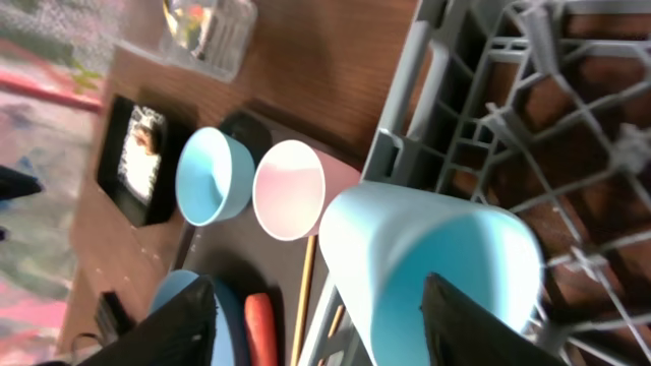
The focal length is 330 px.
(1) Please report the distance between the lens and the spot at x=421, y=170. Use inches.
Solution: ~9.1 in.
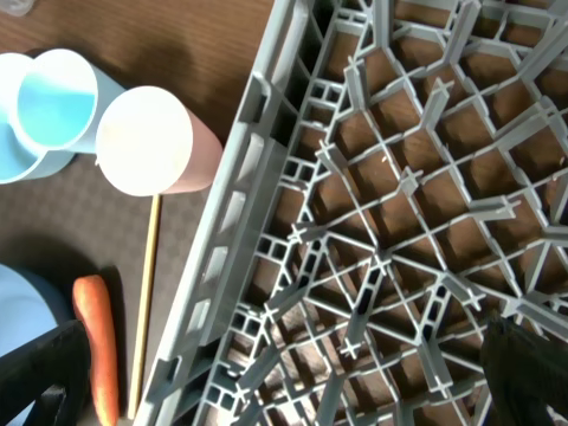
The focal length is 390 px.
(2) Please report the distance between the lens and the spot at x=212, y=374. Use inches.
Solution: ~12.9 in.
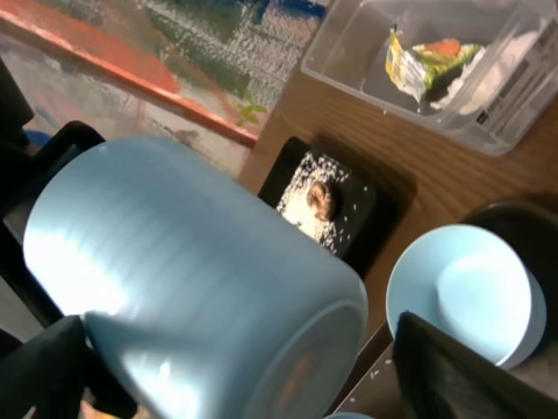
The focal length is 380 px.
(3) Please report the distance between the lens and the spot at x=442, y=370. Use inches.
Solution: ~3.3 in.
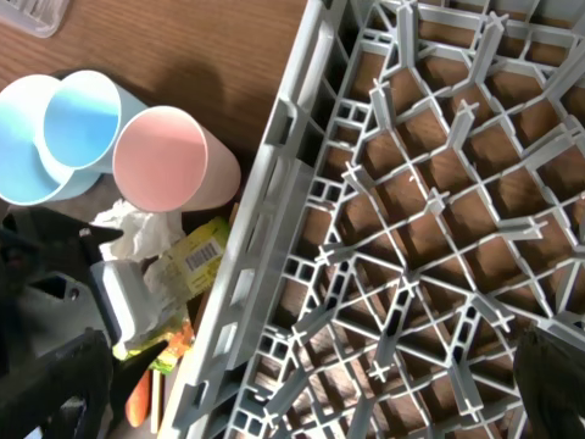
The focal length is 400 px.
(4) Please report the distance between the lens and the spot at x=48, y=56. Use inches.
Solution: ~17.0 in.
